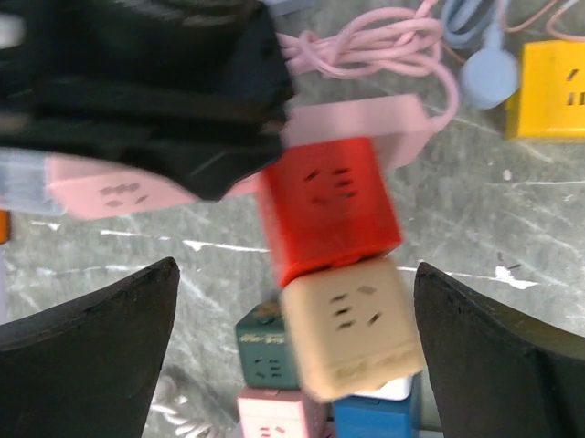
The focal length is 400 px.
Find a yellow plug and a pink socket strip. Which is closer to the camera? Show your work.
Yellow plug: at (573, 99), depth ≈ 23.9 cm
Pink socket strip: at (101, 189), depth ≈ 18.9 cm
Compare the depths: 18.9 < 23.9
Closer: pink socket strip
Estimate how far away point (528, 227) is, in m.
0.309
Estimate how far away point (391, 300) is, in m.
0.177
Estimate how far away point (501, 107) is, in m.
0.305
